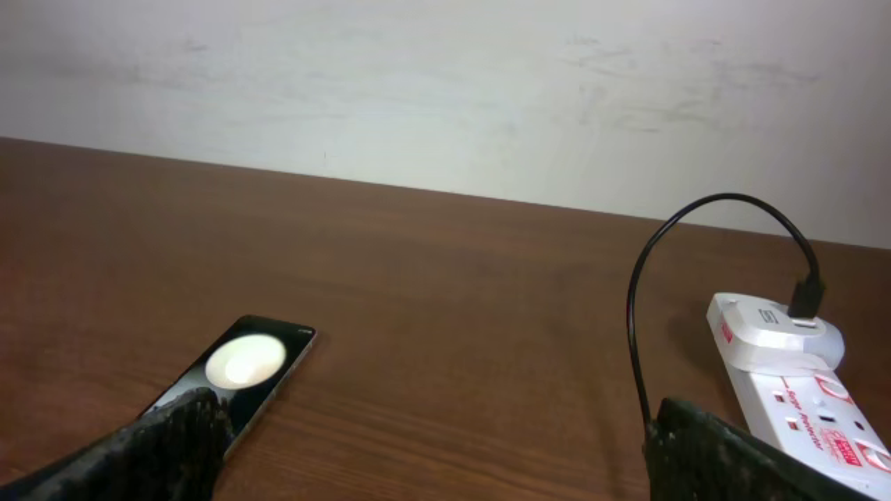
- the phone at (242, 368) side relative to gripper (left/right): Left
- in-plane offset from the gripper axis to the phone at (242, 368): Left by 14.6 cm, down by 14.4 cm
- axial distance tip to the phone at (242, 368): 18.9 cm
